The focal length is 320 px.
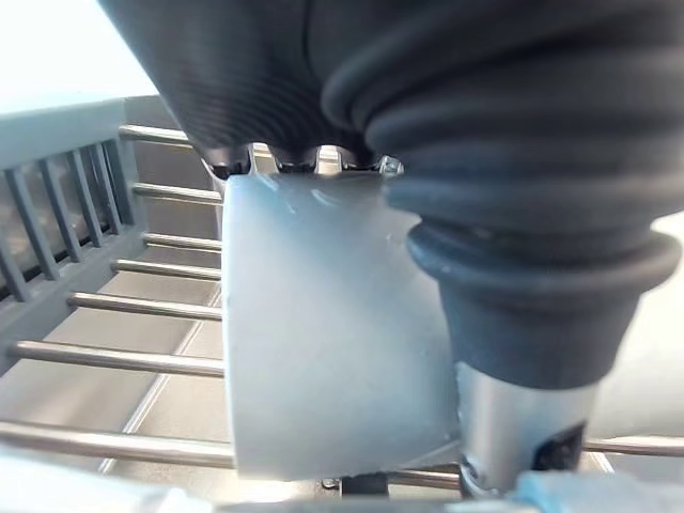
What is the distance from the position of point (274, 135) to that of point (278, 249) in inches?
1.14

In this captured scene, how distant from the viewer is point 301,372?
0.260 ft

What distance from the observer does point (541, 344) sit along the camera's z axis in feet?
0.19

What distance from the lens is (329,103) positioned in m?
0.06

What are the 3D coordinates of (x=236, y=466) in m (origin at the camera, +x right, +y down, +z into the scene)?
(-0.030, 0.053, 0.086)

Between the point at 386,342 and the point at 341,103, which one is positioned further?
the point at 386,342

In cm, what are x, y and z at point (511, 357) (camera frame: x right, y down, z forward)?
(3.0, 1.7, 6.2)

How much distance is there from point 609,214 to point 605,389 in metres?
0.07

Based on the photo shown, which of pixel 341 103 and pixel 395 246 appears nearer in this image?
pixel 341 103

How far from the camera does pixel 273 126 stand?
0.260ft

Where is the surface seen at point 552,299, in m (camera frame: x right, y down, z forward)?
(0.033, 0.005, 0.053)

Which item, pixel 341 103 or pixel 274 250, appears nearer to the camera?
pixel 341 103

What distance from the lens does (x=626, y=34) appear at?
1.56 inches

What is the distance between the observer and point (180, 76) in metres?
0.07

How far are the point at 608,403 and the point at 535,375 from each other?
2.20 inches

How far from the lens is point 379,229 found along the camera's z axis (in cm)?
8.7

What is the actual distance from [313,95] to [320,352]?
0.188 feet

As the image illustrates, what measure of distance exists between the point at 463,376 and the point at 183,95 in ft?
0.29

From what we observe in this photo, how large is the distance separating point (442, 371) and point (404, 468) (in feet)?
0.11

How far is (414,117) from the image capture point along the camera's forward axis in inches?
2.07

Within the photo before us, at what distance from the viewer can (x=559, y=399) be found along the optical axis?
0.215 ft
